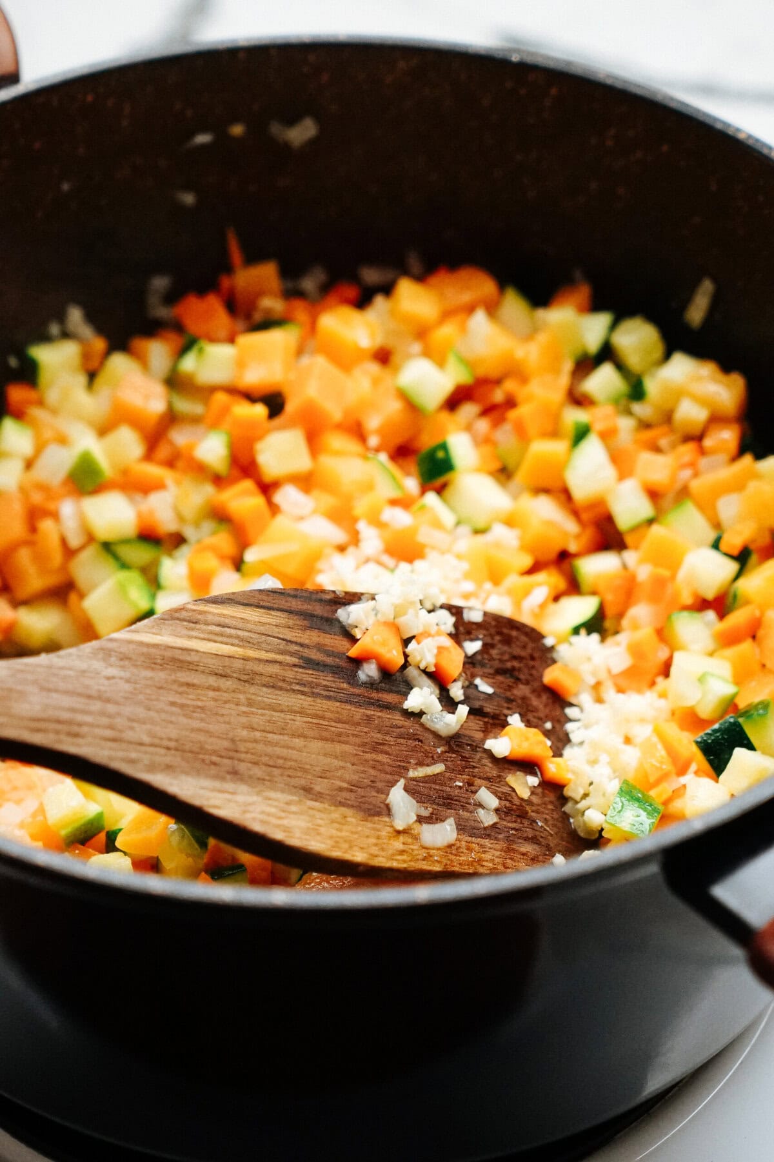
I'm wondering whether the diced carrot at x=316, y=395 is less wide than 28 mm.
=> Yes
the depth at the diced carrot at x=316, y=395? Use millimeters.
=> Close to 366 mm.
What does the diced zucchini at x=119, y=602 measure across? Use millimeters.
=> roughly 11 mm
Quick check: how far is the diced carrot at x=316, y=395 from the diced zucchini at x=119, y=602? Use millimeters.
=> My estimate is 66 mm.
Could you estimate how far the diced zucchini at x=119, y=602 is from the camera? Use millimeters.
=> The diced zucchini at x=119, y=602 sits about 354 mm away.
